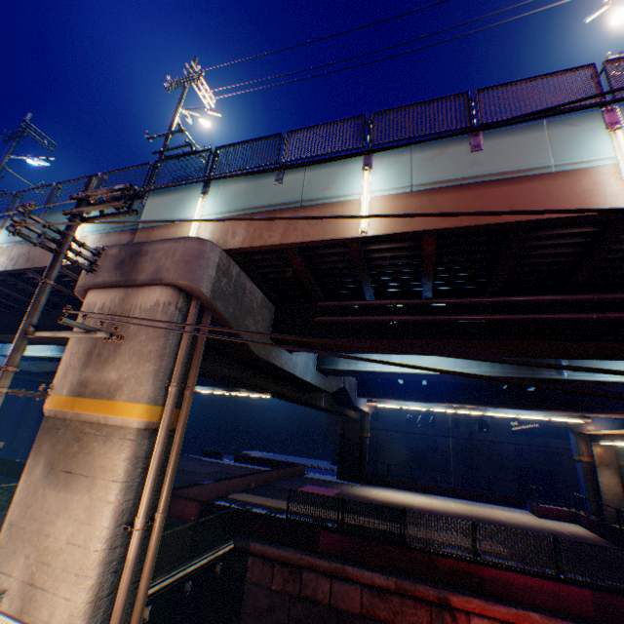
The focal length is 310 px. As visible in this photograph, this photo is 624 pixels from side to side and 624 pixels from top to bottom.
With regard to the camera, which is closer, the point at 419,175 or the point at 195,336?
the point at 419,175

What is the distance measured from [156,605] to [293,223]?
17.4 metres

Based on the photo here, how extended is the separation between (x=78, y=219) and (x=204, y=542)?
12799 millimetres

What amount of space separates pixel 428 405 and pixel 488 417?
58.5 feet

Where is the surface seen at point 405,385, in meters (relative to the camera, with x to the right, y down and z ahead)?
(7.41, 5.86, 24.83)

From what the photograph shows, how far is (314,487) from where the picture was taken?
2672 centimetres

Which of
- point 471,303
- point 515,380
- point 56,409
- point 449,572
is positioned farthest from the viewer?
point 449,572

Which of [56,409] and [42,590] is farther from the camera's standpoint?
[56,409]

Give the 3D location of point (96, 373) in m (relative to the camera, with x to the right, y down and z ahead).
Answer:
(-5.12, 1.47, 7.39)

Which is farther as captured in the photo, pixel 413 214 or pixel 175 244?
pixel 175 244

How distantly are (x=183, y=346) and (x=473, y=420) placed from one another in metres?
45.3

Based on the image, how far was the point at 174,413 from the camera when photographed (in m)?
7.41

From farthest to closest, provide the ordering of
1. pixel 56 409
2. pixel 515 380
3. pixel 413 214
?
pixel 56 409, pixel 413 214, pixel 515 380

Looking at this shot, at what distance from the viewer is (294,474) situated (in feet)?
106

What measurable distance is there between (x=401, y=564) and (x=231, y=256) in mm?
12725

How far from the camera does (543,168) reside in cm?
656

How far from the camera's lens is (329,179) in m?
8.27

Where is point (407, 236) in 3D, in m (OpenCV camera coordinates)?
(2.19, -1.74, 7.18)

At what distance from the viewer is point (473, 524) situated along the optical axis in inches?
459

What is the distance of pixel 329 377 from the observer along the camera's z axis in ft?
59.3

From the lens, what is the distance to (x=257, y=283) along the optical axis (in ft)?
33.4

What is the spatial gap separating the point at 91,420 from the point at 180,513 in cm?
1091

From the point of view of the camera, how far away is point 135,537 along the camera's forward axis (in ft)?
20.2
